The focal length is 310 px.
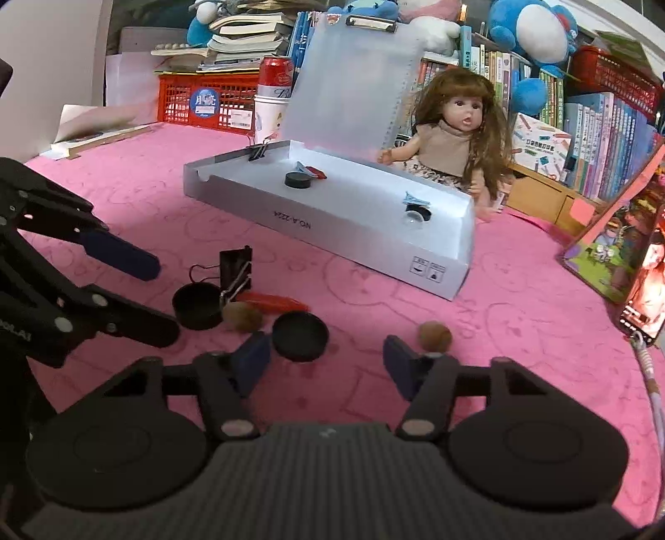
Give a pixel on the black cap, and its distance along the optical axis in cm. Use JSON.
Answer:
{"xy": [299, 335], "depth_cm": 17.6}

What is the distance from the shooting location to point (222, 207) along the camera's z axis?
29.8cm

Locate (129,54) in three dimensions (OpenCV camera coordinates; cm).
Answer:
(-51.2, -54.0, 52.9)

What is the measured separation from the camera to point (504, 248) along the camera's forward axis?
14.13 inches

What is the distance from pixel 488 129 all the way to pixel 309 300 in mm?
415

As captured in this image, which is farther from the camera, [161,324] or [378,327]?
[378,327]

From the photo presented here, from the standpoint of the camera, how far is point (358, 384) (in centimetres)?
16.1

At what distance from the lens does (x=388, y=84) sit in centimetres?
48.1

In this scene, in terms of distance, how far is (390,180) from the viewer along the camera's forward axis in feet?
1.425

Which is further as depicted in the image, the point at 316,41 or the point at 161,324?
the point at 316,41

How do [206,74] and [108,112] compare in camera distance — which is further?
[206,74]

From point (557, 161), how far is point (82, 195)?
75.6 cm

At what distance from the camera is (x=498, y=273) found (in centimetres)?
29.7

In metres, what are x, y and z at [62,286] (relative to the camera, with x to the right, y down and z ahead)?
(-0.102, 0.008, 0.086)

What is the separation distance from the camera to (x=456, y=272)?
22.4 centimetres

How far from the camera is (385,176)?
436 mm

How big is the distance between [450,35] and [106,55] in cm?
80.4

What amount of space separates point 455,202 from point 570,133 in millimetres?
328
